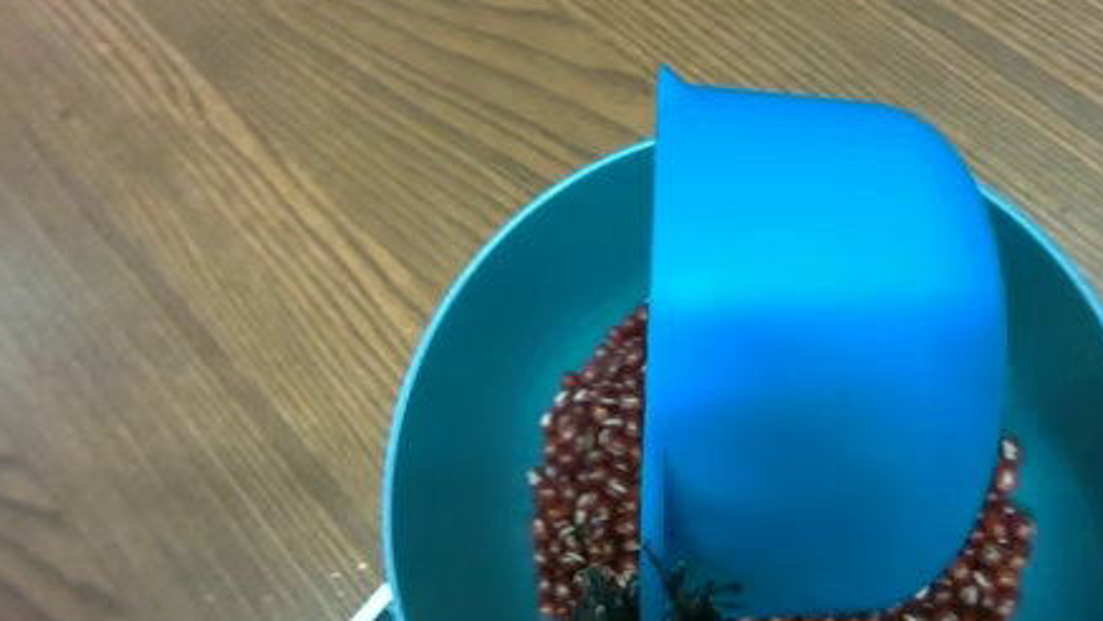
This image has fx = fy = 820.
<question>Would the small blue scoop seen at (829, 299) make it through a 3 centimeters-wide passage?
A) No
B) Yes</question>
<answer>A</answer>
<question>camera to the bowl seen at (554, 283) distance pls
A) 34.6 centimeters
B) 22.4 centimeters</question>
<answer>B</answer>
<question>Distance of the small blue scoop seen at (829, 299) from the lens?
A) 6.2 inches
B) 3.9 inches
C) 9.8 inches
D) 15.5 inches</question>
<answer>B</answer>
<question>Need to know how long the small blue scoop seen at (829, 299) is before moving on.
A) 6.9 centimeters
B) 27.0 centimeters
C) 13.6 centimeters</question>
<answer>A</answer>
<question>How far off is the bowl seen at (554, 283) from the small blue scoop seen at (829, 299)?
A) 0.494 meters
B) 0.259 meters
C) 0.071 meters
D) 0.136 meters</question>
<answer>D</answer>
